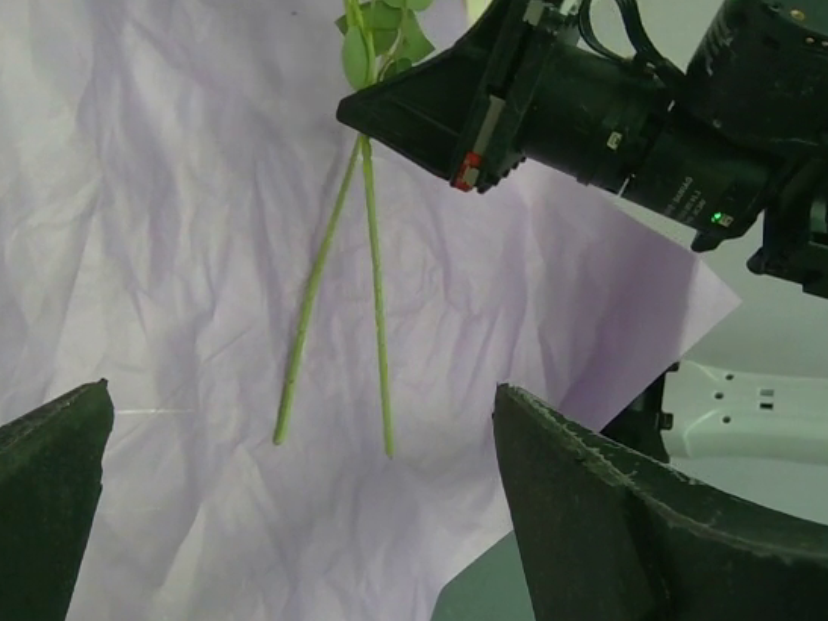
Would taping a card over the right half of the image leave the paper at column 17, row 144 mostly uncovered?
yes
Swinging the camera right or left: which one points it more at the paper at column 17, row 144?
left
